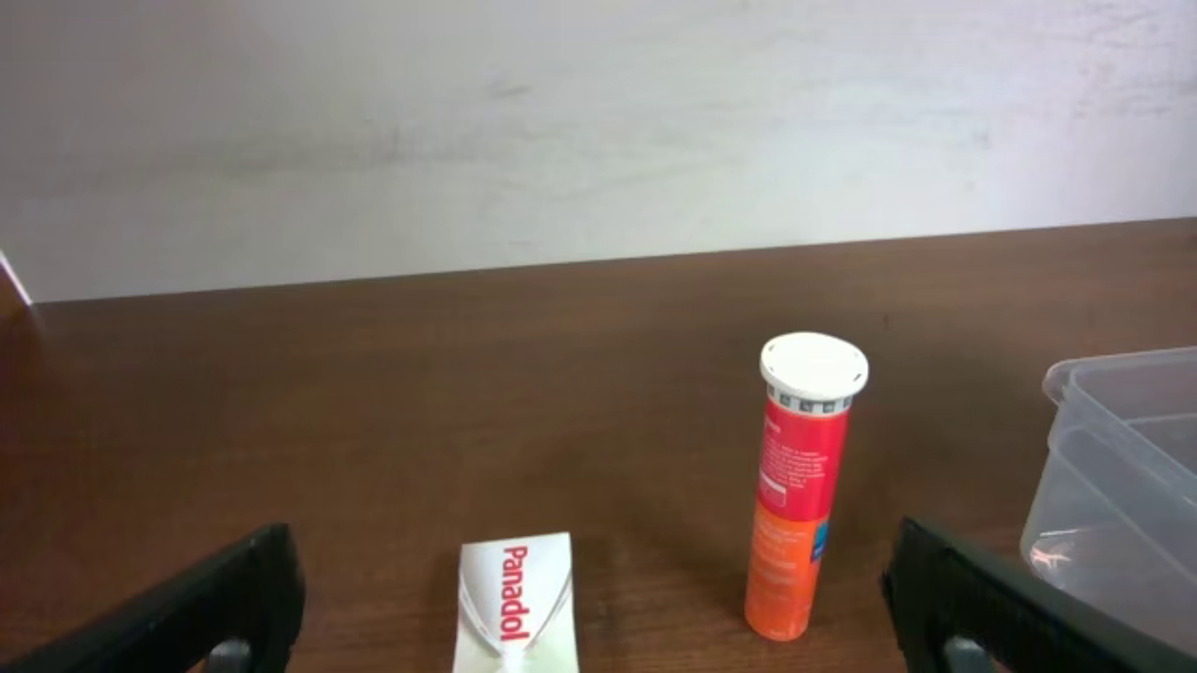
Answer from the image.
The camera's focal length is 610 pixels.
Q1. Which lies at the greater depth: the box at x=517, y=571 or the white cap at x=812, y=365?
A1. Farther: the box

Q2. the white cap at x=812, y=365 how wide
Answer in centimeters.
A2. About 3.4 centimeters.

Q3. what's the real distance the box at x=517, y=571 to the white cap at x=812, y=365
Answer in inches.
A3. That's roughly 6.0 inches.

